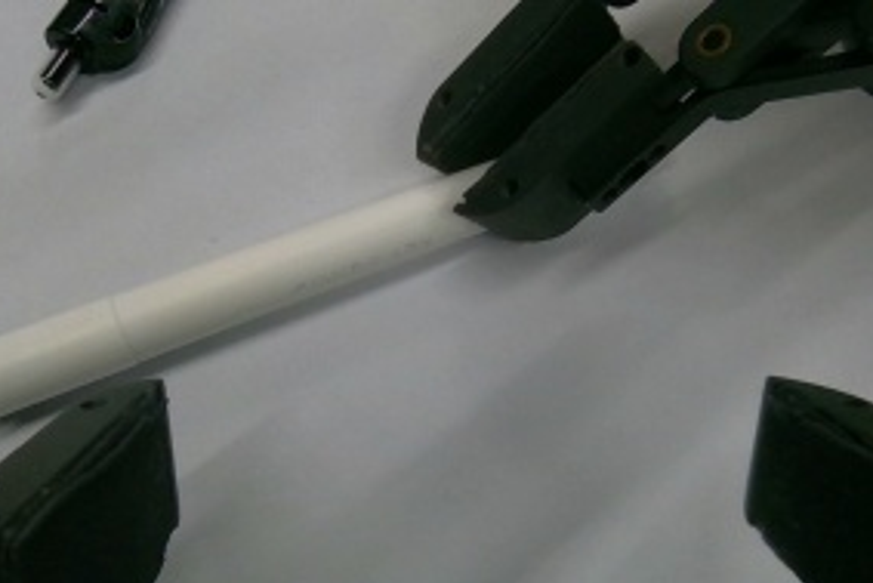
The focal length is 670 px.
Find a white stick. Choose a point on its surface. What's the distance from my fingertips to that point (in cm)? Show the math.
Where the fingertips would meet: at (449, 414), depth ≈ 11.4 cm
White stick: at (94, 340), depth ≈ 11.6 cm
Forward = object depth − fingertip depth = 11.6 − 11.4 = 0.2 cm
Right of the fingertips ≈ -6.2 cm
Down from the fingertips ≈ -1.3 cm
Straight-line distance = √(forward² + right² + down²) = √(0.2² + (-6.2)² + (-1.3)²) = 6.3 cm
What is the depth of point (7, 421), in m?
0.118
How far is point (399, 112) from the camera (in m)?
0.150
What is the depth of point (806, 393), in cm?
8.0
